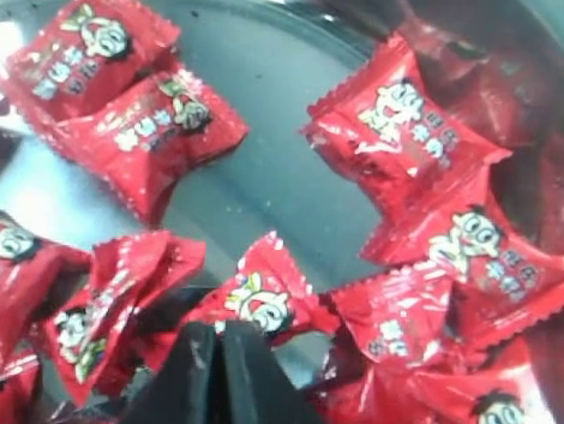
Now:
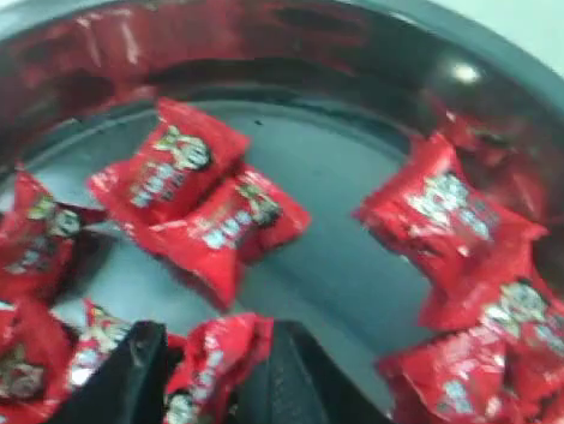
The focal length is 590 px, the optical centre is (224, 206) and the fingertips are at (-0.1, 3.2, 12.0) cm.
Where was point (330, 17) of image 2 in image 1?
out of view
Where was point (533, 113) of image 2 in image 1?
[515, 25]
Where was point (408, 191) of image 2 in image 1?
[357, 101]
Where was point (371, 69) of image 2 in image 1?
out of view
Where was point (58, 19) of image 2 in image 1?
out of view
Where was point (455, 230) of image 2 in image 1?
[405, 147]
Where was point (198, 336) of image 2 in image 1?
[106, 253]
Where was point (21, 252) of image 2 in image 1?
out of view
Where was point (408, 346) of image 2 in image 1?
[346, 279]
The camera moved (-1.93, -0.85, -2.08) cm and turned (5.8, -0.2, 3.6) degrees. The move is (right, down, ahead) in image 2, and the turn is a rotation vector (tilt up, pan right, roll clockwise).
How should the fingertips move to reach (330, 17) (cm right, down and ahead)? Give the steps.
In image 1: out of view, so can't triangulate
Depth: about 15.4 cm
Right of the camera = (x - centre x) * depth / focal length = (330 - 224) * 15.4 / 590 = 2.8 cm
Down from the camera = (y - centre y) * depth / focal length = (17 - 206) * 15.4 / 590 = -4.9 cm
From the fingertips = (right, down, depth) - fingertips = (2.8, -4.9, 15.4) - (-0.1, 3.2, 12.0) = (2.9, -8.1, 3.4) cm
If I closed now, would that point be between the fingertips? no
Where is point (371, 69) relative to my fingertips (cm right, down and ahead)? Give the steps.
In image 1: out of view, so can't triangulate
Depth: about 16.5 cm
Right of the camera = (x - centre x) * depth / focal length = (371 - 224) * 16.5 / 590 = 4.1 cm
Down from the camera = (y - centre y) * depth / focal length = (69 - 206) * 16.5 / 590 = -3.8 cm
From the fingertips = (right, down, depth) - fingertips = (4.1, -3.8, 16.5) - (-0.1, 3.2, 12.0) = (4.2, -7.0, 4.5) cm
If I closed now, would that point be between the fingertips? no
